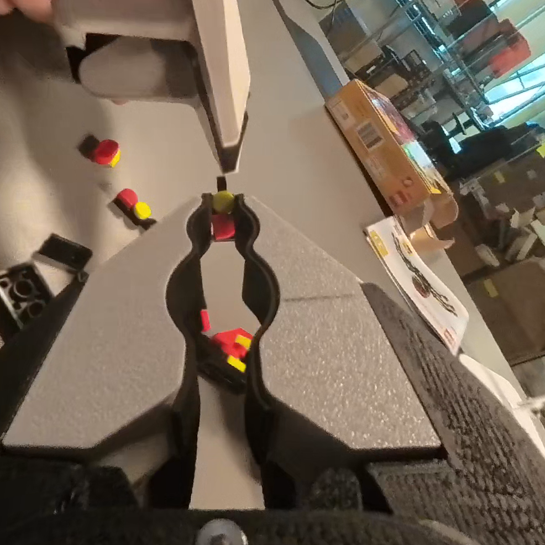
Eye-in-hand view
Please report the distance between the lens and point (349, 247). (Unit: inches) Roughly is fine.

15

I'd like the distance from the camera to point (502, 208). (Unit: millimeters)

2779

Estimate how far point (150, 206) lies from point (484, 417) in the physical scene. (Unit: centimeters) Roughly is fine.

17

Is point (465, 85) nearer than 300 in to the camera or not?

Yes

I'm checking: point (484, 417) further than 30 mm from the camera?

Yes

